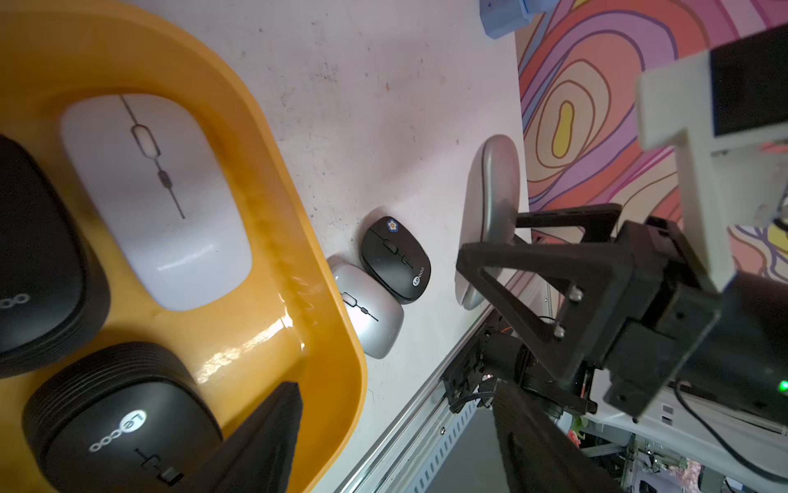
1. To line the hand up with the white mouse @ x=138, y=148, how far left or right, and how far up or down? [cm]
left by 12.5 cm / up by 6.6 cm
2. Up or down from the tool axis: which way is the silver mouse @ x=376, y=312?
down
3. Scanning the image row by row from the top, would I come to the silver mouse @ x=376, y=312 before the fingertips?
yes
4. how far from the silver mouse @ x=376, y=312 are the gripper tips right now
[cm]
15.6 cm
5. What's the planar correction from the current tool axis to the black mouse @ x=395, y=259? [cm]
right by 0.1 cm / down by 4.4 cm
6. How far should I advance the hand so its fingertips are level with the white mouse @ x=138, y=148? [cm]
7.7 cm
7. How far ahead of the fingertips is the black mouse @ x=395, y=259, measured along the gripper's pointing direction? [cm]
16.5 cm
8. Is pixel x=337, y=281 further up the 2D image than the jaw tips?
yes
